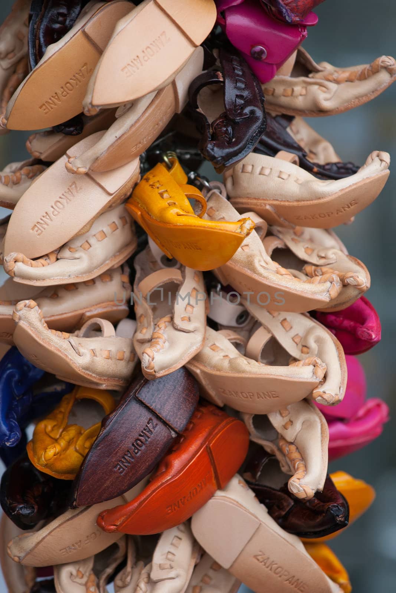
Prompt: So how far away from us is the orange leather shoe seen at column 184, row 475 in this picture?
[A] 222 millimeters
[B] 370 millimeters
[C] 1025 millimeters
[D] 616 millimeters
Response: B

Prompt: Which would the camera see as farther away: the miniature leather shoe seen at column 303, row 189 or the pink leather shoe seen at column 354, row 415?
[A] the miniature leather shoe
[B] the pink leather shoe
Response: B

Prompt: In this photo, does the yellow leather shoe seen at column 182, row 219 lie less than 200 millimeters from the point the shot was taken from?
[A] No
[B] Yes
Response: A

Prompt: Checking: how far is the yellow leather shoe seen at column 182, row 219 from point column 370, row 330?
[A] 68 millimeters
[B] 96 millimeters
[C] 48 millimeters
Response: B

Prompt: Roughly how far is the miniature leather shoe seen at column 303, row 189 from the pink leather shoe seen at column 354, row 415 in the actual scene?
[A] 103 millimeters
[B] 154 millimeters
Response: B

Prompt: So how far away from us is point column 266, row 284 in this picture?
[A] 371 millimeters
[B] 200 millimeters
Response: A

